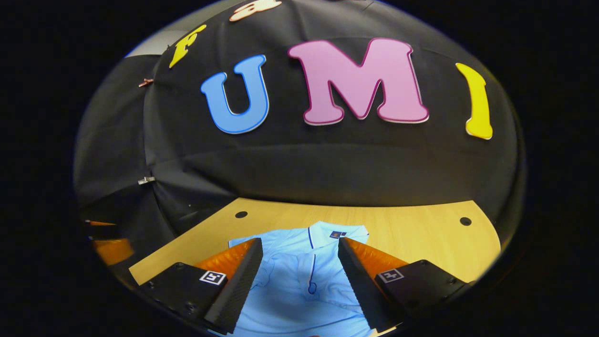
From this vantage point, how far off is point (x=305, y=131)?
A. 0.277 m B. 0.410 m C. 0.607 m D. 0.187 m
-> B
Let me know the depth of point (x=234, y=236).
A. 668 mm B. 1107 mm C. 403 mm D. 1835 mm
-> C
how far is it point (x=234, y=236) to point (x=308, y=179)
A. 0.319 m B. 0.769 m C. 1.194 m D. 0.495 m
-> A
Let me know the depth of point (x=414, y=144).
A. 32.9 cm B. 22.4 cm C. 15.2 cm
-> A
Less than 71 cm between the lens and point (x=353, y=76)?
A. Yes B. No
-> A
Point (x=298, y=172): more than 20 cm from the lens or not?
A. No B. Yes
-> B
